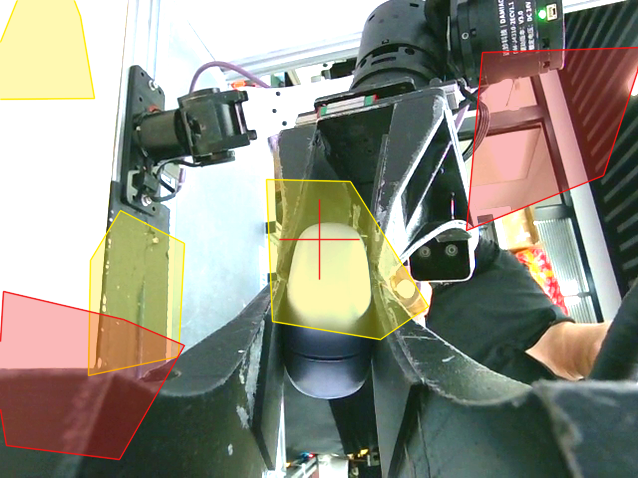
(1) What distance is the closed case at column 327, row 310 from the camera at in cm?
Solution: 11.9
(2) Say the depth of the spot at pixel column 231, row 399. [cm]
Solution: 7.3
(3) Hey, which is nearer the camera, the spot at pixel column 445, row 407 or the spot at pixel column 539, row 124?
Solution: spot at pixel column 445, row 407
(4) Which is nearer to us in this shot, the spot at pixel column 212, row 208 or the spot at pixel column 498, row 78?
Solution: spot at pixel column 498, row 78
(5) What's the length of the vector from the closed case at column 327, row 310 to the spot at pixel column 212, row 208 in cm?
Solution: 66.5
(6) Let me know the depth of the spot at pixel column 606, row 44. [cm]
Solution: 365.9
